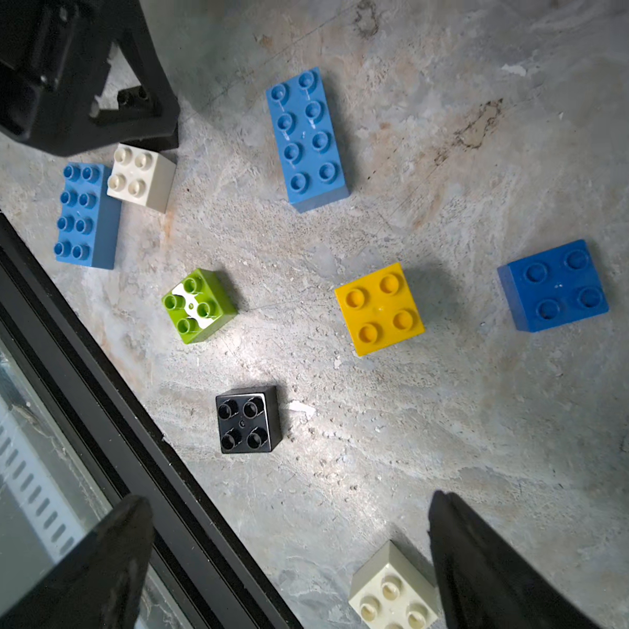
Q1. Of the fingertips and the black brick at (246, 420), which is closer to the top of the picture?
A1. The black brick at (246, 420)

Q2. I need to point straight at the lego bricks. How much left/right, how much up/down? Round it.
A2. Right 4 centimeters, then up 2 centimeters

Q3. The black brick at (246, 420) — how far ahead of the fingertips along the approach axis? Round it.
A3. Roughly 9 centimeters

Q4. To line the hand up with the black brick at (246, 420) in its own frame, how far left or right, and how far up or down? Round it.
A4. Left 2 centimeters, then down 5 centimeters

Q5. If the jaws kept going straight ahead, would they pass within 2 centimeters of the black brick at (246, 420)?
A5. No

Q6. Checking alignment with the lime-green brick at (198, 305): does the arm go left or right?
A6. Left

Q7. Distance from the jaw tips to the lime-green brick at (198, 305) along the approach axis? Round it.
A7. Roughly 12 centimeters

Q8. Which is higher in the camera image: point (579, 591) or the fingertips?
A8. The fingertips

